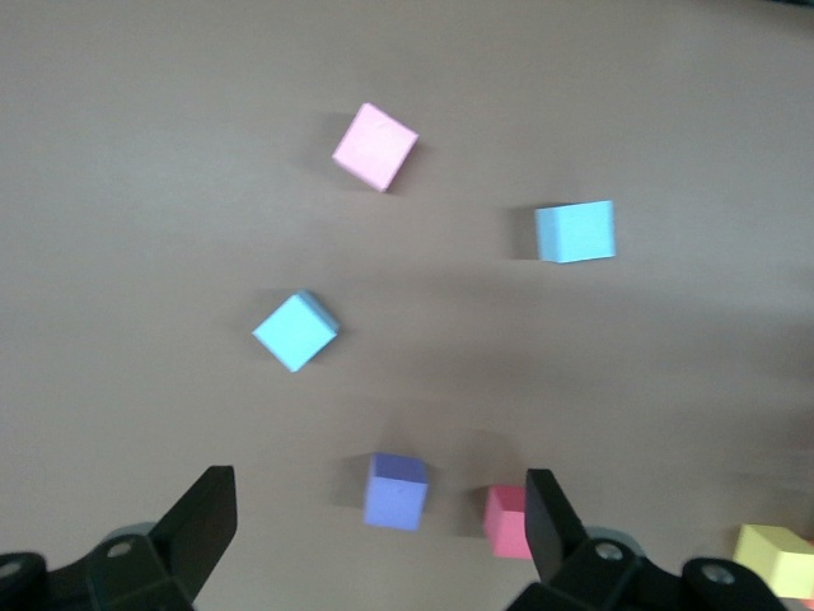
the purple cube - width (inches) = 2.7
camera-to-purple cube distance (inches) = 21.8
